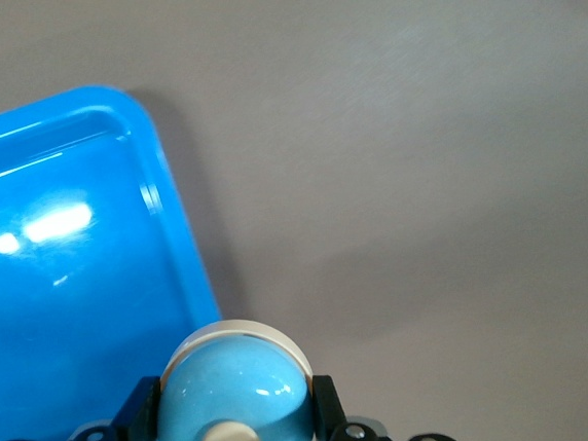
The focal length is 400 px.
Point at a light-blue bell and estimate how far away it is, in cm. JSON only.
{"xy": [234, 408], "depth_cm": 12.8}
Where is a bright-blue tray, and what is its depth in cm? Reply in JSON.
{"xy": [70, 285], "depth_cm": 27.4}
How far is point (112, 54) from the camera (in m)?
0.254
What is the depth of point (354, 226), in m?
0.271
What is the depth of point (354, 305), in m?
0.280
